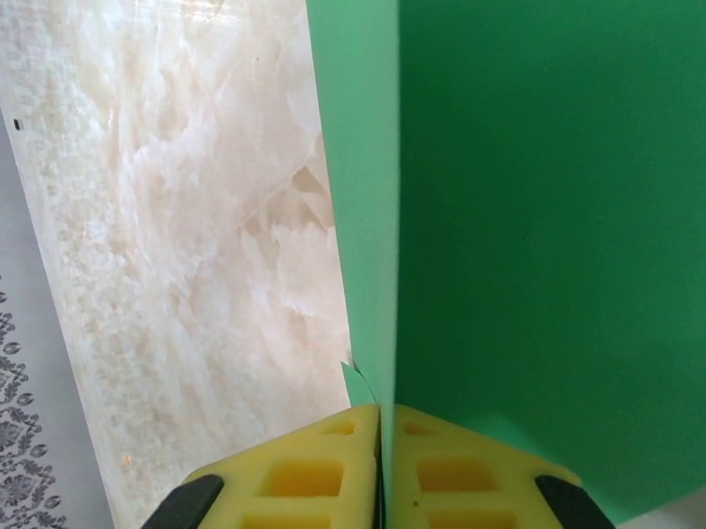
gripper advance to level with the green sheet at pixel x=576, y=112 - 1.4 centimetres
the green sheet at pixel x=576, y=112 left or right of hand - Right
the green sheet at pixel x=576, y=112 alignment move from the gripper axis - Right 3.4 centimetres / up 5.9 centimetres
